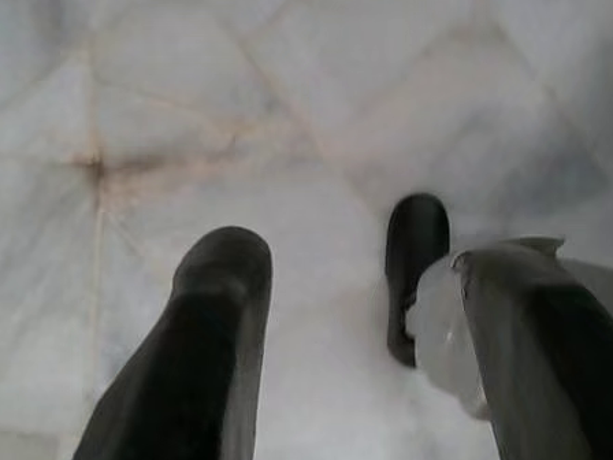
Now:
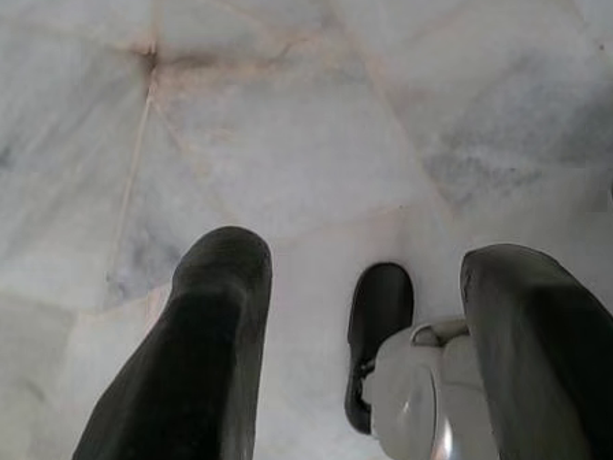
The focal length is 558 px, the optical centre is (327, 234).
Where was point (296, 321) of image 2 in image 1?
[282, 414]
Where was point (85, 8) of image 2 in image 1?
[22, 126]
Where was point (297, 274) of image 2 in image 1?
[277, 367]
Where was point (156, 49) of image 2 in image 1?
[100, 158]
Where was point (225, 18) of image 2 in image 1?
[166, 117]
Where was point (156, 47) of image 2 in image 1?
[100, 156]
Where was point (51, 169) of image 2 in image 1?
[11, 295]
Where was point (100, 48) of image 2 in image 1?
[43, 165]
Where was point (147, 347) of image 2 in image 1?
on the gripper
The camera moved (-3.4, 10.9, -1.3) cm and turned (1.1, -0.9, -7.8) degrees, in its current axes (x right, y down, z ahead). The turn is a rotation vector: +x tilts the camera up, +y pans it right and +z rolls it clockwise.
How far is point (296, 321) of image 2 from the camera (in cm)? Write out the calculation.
Match in image 1: (282, 414)
Lens distortion: small
With the camera's turn undone = (282, 414) rotated by (-1.1, 0.9, 7.8) degrees = (266, 418)
Disparity in y = 418 - 321 = 97 px
Pixels from centre = 418 - 234 = 184 px
Depth = (focal length · move down - pixels from centre · move ahead) / disparity = (558 · 10.9 - 184 · (-1.3)) / 97 = (6082.2 - (-239.2)) / 97 = 6321.4 / 97 = 65.2 cm
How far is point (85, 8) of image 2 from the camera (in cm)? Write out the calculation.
Match in image 1: (22, 126)
Lens distortion: small
With the camera's turn undone = (22, 126) rotated by (-1.1, 0.9, 7.8) degrees = (51, 99)
Disparity in y = 99 - 8 = 91 px
Pixels from centre = 99 - 234 = -135 px
Depth = (focal length · move down - pixels from centre · move ahead) / disparity = (558 · 10.9 - (-135) · (-1.3)) / 91 = (6082.2 - 175.5) / 91 = 5906.7 / 91 = 64.9 cm
